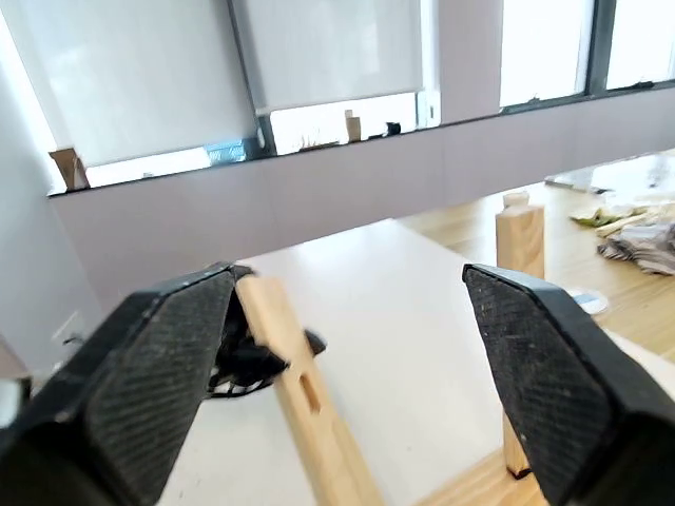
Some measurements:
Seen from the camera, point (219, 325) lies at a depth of 92 mm.
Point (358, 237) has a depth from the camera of 948 mm.
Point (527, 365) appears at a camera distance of 70 mm.
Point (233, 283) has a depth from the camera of 101 mm.
